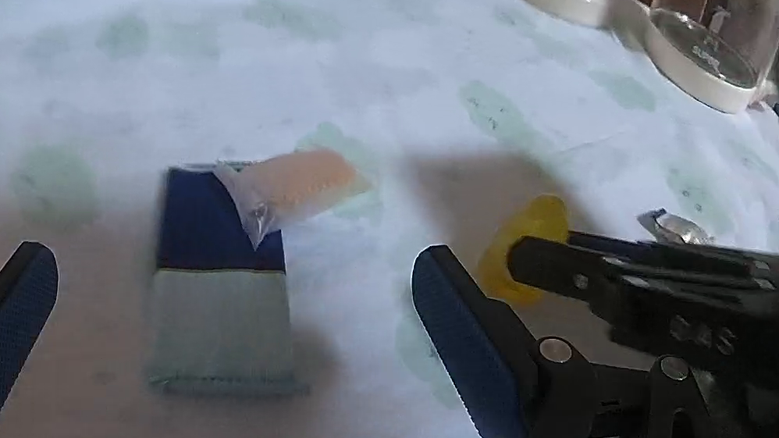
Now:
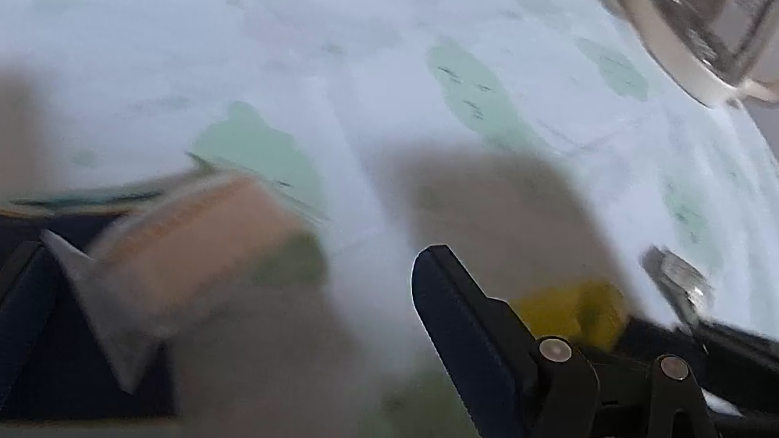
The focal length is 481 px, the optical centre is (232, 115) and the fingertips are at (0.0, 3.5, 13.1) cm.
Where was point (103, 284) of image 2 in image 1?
[244, 193]
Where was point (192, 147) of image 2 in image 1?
[296, 145]
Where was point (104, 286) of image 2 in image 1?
[245, 194]
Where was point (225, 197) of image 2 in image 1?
[319, 157]
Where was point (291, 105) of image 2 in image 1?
[360, 123]
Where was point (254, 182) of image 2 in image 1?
[337, 154]
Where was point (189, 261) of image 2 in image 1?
[296, 179]
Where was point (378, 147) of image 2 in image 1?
[419, 147]
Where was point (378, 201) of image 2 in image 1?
[419, 176]
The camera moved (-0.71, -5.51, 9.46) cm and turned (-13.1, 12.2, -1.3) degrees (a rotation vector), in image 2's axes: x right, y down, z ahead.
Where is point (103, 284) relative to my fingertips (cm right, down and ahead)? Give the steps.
Match in image 1: (244, 193)
Lens distortion: small
With the camera's turn undone = (244, 193) rotated by (13.1, -12.2, 1.3) degrees = (140, 81)
Parallax in y = 81 - 284 = -203 px
Pixels from centre = 81 - 115 = -34 px
Depth = (focal length * move down - pixels from centre * move ahead) / parallax = (481 * (-5.51) - (-34) * 9.46) / (-203) = (-2650.31 - (-321.64)) / (-203) = -2328.67 / (-203) = 11.5 cm
Right of the camera ≈ -3.3 cm
Down from the camera ≈ 4.4 cm
From the fingertips = (right, down, depth) - fingertips = (-3.3, 4.4, 11.5) - (0.0, 3.5, 13.1) = (-3.3, 0.9, -1.6) cm
If I closed now, would that point be between the fingertips? maybe
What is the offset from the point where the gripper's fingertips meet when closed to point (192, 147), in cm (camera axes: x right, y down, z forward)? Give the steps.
Match in image 1: (296, 145)
Lens distortion: small
With the camera's turn undone = (296, 145) rotated by (13.1, -12.2, 1.3) degrees = (193, 34)
Parallax in y = 34 - 147 = -113 px
Pixels from centre = 34 - 115 = -81 px
Depth = (focal length * move down - pixels from centre * move ahead) / parallax = (481 * (-5.51) - (-81) * 9.46) / (-113) = (-2650.31 - (-766.26)) / (-113) = -1884.05 / (-113) = 16.7 cm
Right of the camera = (x - centre x) * depth / focal length = (192 - 232) * 16.7 / 481 = -1.4 cm
Down from the camera = (y - centre y) * depth / focal length = (147 - 115) * 16.7 / 481 = 1.1 cm
From the fingertips = (right, down, depth) - fingertips = (-1.4, 1.1, 16.7) - (0.0, 3.5, 13.1) = (-1.4, -2.4, 3.6) cm
If I closed now, would that point be between the fingertips? no
